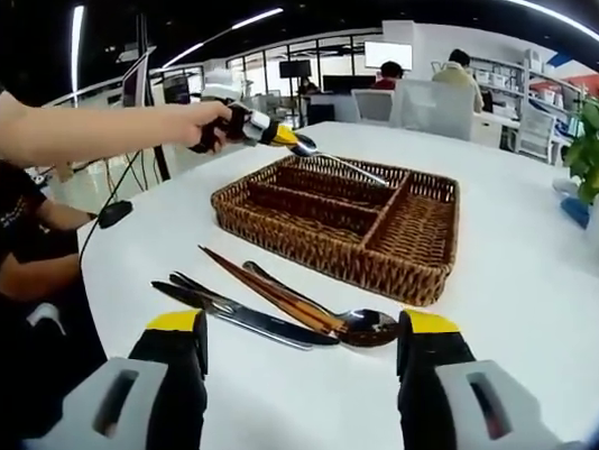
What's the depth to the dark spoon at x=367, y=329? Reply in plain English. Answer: Along the camera's viewing axis, the dark spoon at x=367, y=329 is 18.7 cm out.
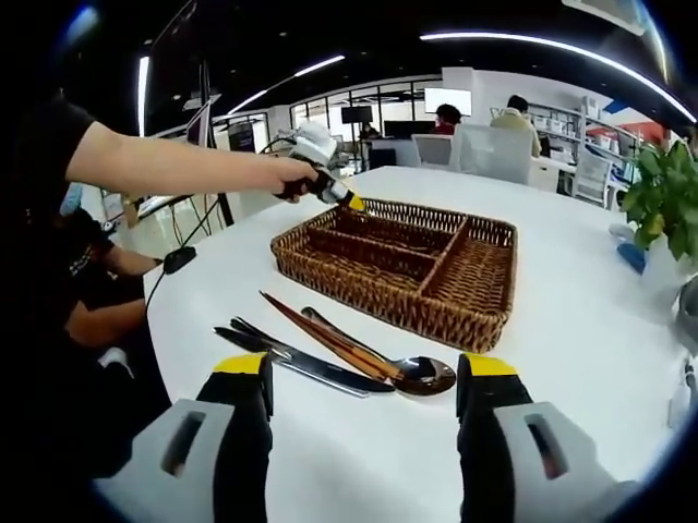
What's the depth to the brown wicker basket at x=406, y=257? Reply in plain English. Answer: Along the camera's viewing axis, the brown wicker basket at x=406, y=257 is 31.0 cm out.
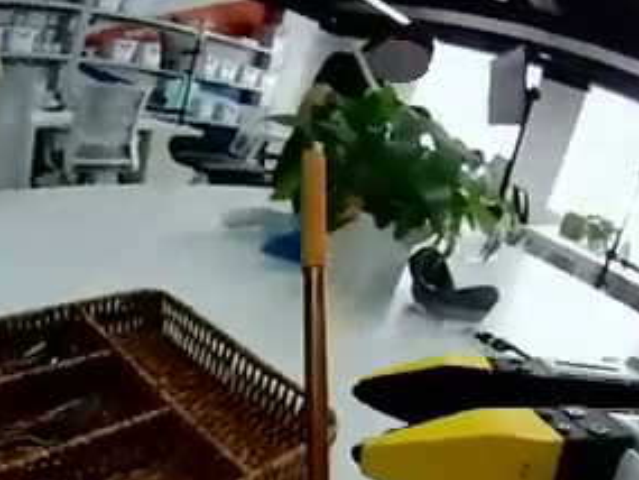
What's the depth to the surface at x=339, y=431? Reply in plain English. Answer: Along the camera's viewing axis, the surface at x=339, y=431 is 38.5 cm out.
